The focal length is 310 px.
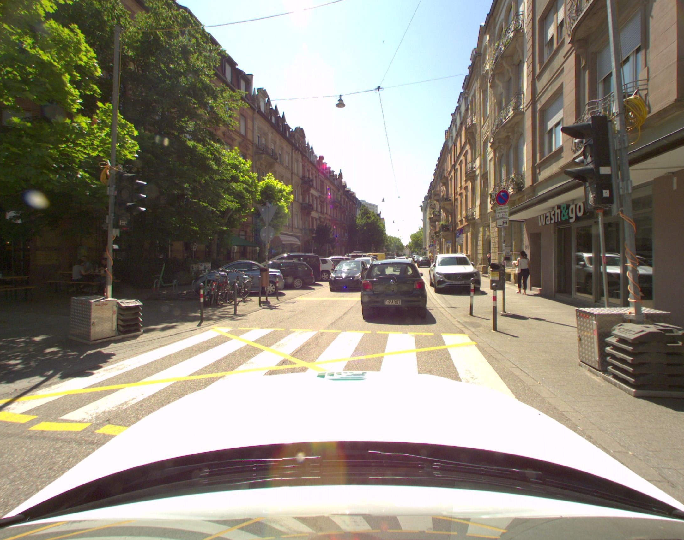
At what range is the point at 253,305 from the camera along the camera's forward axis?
407 inches

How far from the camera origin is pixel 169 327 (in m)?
6.95

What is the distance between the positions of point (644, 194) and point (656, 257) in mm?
1357

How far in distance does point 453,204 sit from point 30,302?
35.4 metres

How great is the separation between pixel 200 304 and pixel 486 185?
1971 cm

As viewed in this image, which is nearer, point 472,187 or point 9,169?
point 9,169

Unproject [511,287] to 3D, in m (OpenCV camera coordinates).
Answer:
(8.00, 0.78, 14.58)

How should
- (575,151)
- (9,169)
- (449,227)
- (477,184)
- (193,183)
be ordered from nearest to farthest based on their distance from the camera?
(575,151) < (9,169) < (193,183) < (477,184) < (449,227)

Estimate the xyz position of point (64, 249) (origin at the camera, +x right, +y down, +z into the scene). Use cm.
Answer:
(-1267, -95, 1381)

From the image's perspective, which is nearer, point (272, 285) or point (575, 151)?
point (575, 151)

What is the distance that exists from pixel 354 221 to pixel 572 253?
6587 centimetres

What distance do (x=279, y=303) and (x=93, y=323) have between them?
17.4 ft

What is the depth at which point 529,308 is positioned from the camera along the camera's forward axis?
28.4 ft

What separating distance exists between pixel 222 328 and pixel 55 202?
24.7 feet

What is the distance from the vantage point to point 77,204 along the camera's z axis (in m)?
11.2

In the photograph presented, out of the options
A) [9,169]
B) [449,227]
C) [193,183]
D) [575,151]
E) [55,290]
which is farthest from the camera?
[449,227]

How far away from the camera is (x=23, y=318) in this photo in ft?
23.7

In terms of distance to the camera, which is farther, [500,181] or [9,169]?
[500,181]

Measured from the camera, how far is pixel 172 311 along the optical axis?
8846mm

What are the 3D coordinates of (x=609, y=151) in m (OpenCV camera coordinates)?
(3.69, -1.62, 4.20)

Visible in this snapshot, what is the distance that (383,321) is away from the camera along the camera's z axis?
732 centimetres

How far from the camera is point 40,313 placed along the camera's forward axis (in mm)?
8052

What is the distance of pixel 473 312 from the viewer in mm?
8226
